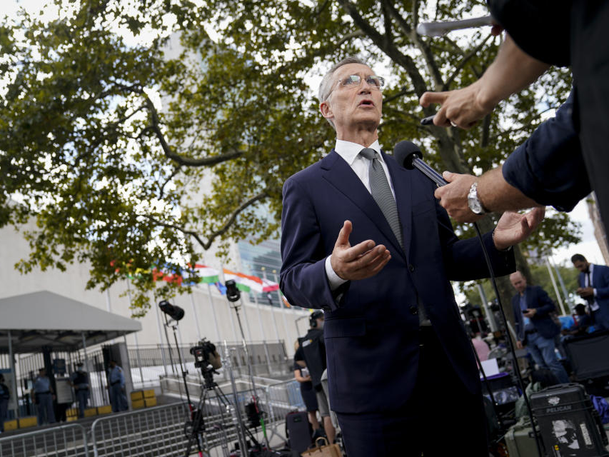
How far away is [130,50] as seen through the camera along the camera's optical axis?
1292cm

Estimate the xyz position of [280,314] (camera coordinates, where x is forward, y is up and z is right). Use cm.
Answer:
(4690, -724, -198)

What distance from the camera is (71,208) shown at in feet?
44.5

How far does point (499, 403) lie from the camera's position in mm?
7420

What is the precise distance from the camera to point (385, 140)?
16.9m

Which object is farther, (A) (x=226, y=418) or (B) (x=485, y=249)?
(A) (x=226, y=418)

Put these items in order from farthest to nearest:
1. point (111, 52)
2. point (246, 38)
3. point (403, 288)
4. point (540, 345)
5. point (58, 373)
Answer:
point (58, 373) → point (246, 38) → point (111, 52) → point (540, 345) → point (403, 288)

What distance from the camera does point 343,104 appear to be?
104 inches

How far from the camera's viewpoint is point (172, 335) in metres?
32.5

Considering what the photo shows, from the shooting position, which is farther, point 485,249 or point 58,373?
point 58,373

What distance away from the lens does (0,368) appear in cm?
2061

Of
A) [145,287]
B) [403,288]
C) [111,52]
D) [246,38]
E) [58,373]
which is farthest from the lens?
[58,373]

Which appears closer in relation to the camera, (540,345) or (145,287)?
(540,345)

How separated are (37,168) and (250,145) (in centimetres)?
492

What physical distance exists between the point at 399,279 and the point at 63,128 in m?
11.7

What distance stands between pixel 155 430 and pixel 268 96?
325 inches

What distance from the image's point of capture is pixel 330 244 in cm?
220

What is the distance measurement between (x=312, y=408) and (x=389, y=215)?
8780 millimetres

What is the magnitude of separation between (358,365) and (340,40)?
12876 millimetres

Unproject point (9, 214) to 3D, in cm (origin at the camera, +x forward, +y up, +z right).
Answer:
(1319, 33, -694)

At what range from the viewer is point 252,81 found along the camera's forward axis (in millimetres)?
14999

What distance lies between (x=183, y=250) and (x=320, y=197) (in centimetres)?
1337

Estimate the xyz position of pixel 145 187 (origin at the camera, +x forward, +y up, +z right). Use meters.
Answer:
(15.00, 1.10, -4.27)
